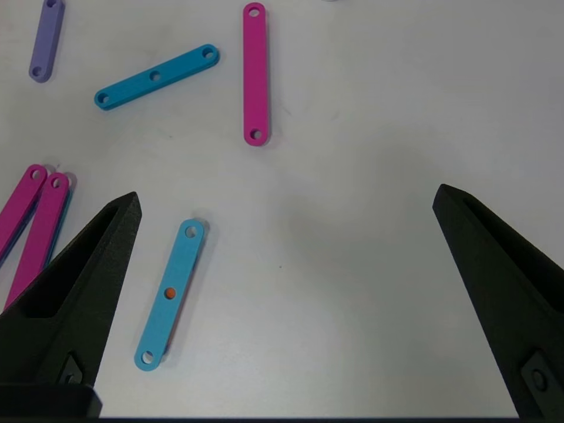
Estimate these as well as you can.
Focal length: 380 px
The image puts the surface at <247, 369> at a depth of 29 centimeters.
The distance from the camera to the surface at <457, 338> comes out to 29 centimeters.
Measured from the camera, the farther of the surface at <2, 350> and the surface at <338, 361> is the surface at <338, 361>.
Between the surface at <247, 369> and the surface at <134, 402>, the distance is 9 centimeters.
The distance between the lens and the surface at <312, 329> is 29 centimeters.
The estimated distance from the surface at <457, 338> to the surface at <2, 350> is 29 centimeters.
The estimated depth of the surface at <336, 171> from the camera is 31 centimeters.
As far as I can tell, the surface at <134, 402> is 29 centimeters from the camera.
